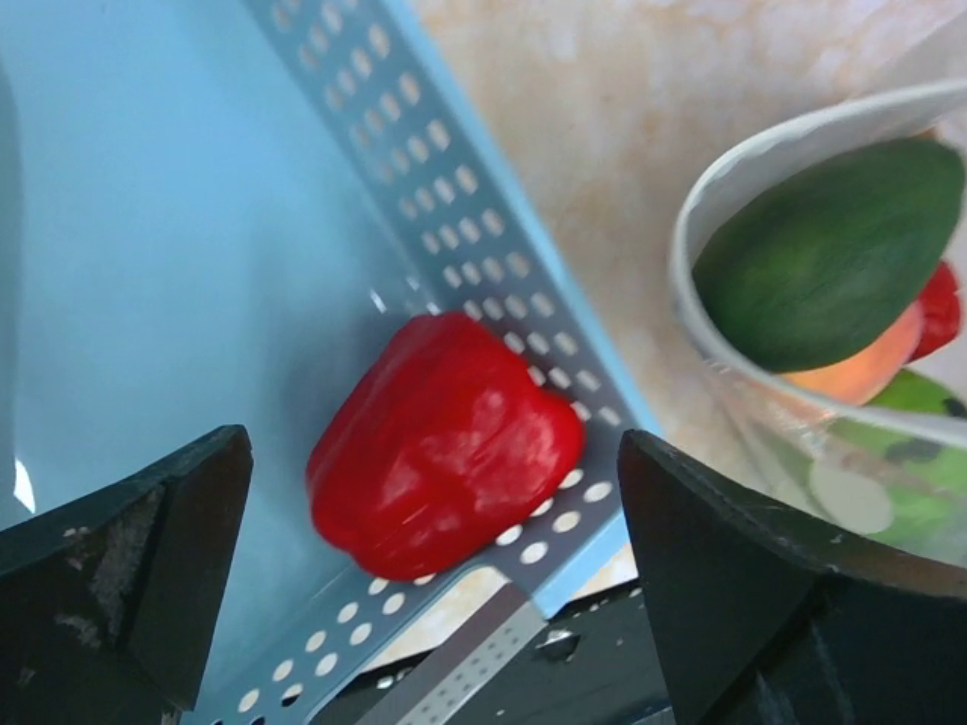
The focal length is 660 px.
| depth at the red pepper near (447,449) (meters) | 0.201 |
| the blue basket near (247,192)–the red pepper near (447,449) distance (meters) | 0.118 |
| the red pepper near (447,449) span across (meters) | 0.071 |
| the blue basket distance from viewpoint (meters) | 0.234 |
